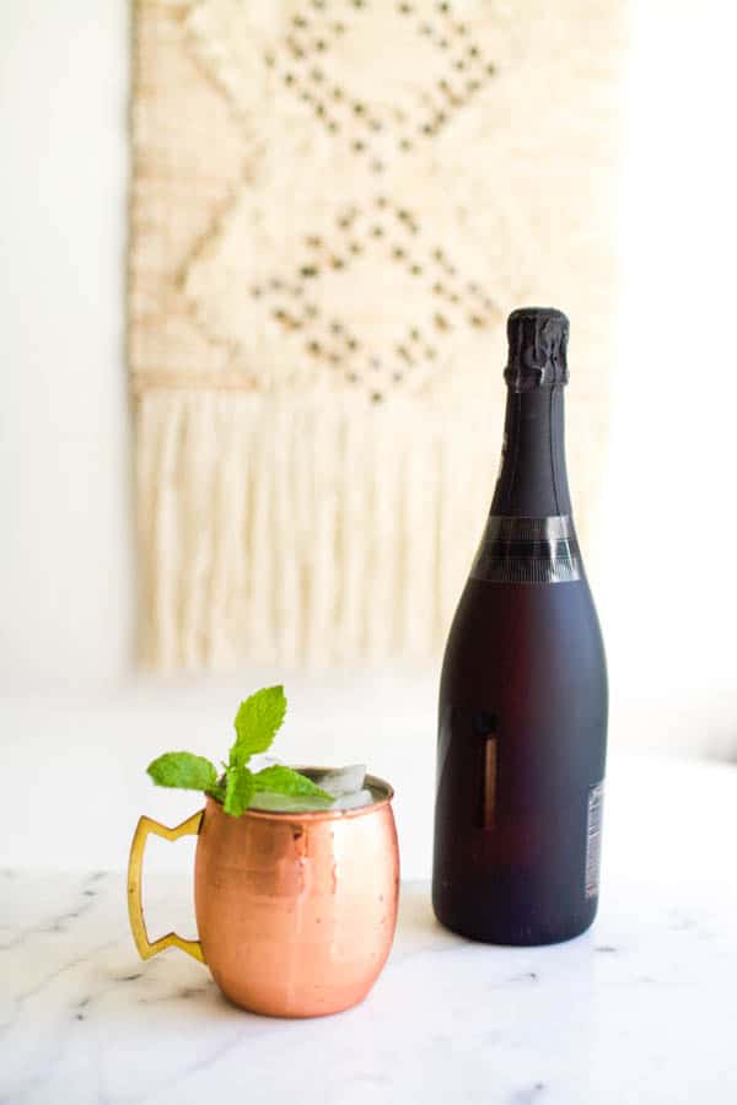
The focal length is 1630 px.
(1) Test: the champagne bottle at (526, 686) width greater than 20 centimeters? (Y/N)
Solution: N
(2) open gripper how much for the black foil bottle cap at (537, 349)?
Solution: 3 centimeters
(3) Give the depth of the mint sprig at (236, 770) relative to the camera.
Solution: 72 centimeters
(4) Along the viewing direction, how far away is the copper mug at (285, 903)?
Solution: 70 centimeters
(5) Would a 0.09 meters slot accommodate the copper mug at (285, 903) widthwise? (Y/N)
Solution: N
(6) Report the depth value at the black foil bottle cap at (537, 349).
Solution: 79 centimeters
